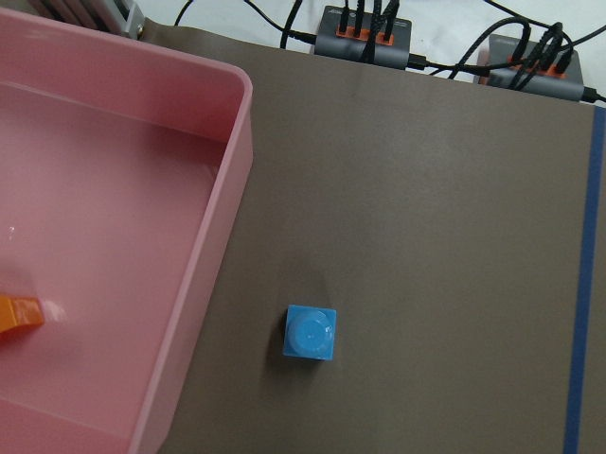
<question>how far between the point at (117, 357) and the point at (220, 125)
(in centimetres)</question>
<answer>17.8 cm</answer>
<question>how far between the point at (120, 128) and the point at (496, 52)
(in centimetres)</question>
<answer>37.0 cm</answer>
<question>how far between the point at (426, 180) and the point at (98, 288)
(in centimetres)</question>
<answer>25.5 cm</answer>
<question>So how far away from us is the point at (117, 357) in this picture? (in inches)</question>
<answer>12.0 in</answer>
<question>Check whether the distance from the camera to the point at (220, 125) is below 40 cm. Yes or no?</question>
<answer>yes</answer>
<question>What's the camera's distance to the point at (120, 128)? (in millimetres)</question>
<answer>337 mm</answer>
